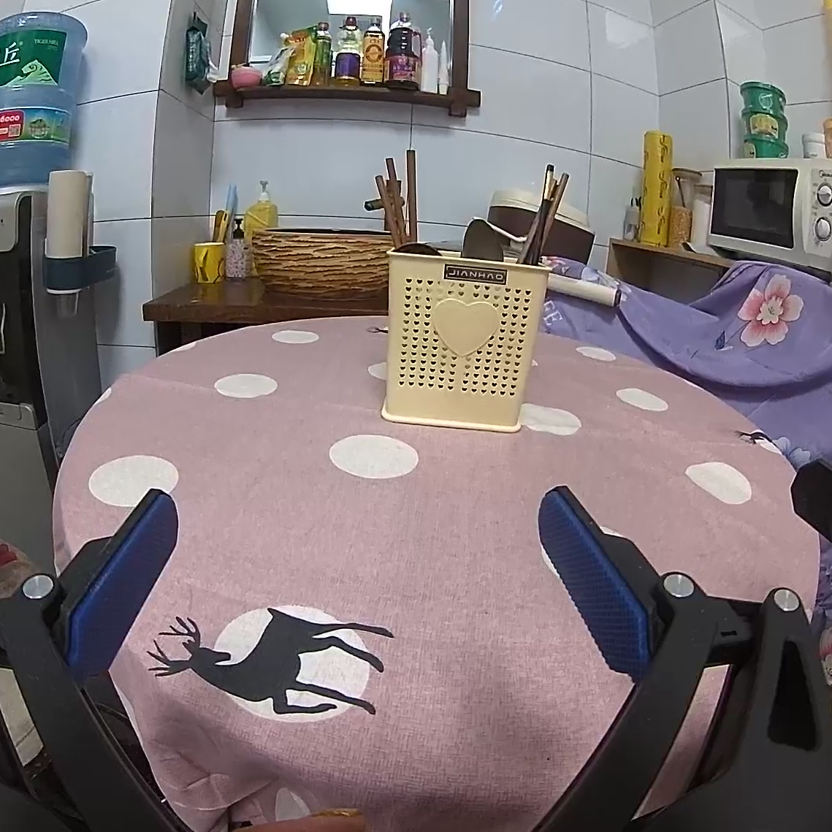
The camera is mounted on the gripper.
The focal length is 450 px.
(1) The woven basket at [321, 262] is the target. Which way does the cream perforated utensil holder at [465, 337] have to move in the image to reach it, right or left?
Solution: Left.
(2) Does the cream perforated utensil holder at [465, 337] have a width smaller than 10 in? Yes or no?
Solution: Yes.
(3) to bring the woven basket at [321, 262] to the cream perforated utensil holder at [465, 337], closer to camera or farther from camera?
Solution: Closer.
